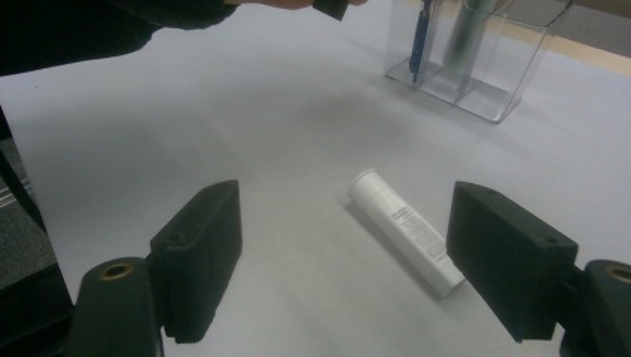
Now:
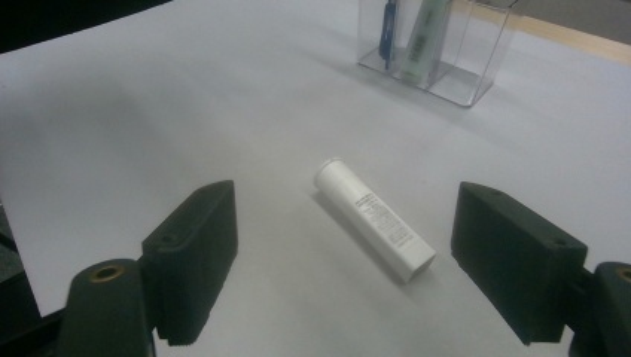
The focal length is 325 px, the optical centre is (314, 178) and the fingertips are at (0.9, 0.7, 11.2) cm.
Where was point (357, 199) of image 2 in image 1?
[394, 211]
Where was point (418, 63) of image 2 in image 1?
[446, 77]
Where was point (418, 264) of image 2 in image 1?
[458, 279]
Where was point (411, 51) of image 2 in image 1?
[442, 66]
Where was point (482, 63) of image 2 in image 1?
[514, 80]
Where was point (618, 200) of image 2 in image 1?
out of view
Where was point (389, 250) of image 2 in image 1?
[427, 264]
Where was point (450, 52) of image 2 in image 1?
[479, 69]
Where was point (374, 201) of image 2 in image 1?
[410, 214]
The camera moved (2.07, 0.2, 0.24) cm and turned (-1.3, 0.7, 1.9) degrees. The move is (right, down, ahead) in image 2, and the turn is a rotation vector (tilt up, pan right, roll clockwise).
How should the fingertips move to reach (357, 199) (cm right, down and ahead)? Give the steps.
In image 1: (394, 211)
Lens distortion: small
Without the rotation = (394, 211) rotated by (1.3, -0.7, -1.9) degrees = (391, 201)
Parallax in x = 391 - 357 = 34 px
Pixels from centre = 391 - 314 = 77 px
Depth = (focal length × move right - pixels from centre × move ahead) / parallax = (325 × 2.07 - 77 × 0.24) / 34 = (672.75 - 18.48) / 34 = 654.27 / 34 = 19.2 cm
Right of the camera = (x - centre x) × depth / focal length = (357 - 314) × 19.2 / 325 = 2.5 cm
Down from the camera = (y - centre y) × depth / focal length = (199 - 178) × 19.2 / 325 = 1.2 cm
From the fingertips = (right, down, depth) - fingertips = (2.5, 1.2, 19.2) - (0.9, 0.7, 11.2) = (1.6, 0.5, 8.0) cm
If I closed now, would that point be between the fingertips? no
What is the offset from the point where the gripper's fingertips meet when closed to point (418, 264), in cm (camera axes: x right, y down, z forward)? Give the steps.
In image 1: (458, 279)
Lens distortion: small
Without the rotation = (458, 279) rotated by (1.3, -0.7, -1.9) degrees = (455, 266)
Parallax in x = 455 - 418 = 37 px
Pixels from centre = 455 - 314 = 141 px
Depth = (focal length × move right - pixels from centre × move ahead) / parallax = (325 × 2.07 - 141 × 0.24) / 37 = (672.75 - 33.84) / 37 = 638.91 / 37 = 17.3 cm
Right of the camera = (x - centre x) × depth / focal length = (418 - 314) × 17.3 / 325 = 5.5 cm
Down from the camera = (y - centre y) × depth / focal length = (264 - 178) × 17.3 / 325 = 4.6 cm
From the fingertips = (right, down, depth) - fingertips = (5.5, 4.6, 17.3) - (0.9, 0.7, 11.2) = (4.6, 3.9, 6.1) cm
If I closed now, would that point be between the fingertips? no
